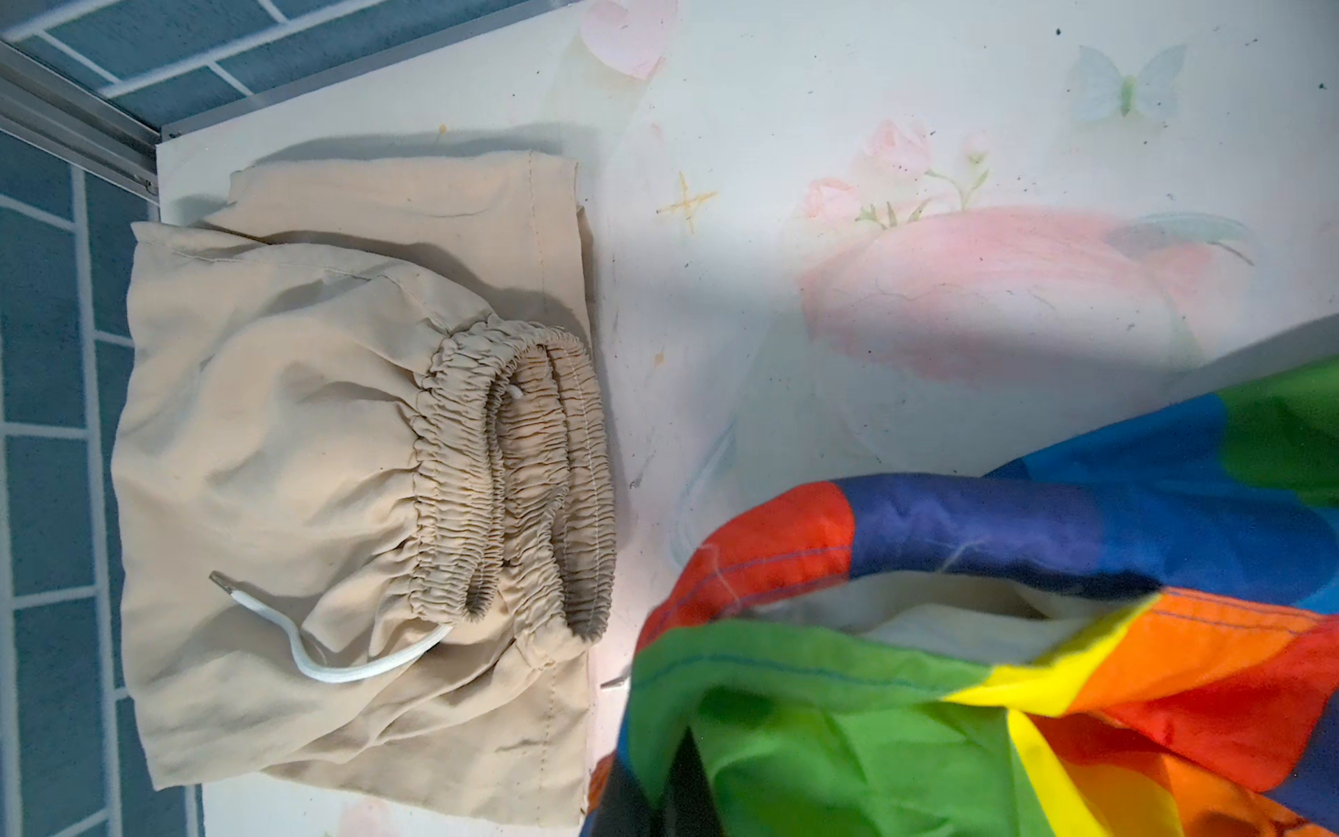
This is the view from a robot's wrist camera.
the beige cloth @ (360, 455) - width = 264 mm
the white drawstring @ (323, 672) depth value = 201 mm
distance between the beige cloth @ (360, 455) and the white drawstring @ (323, 672) = 88 mm
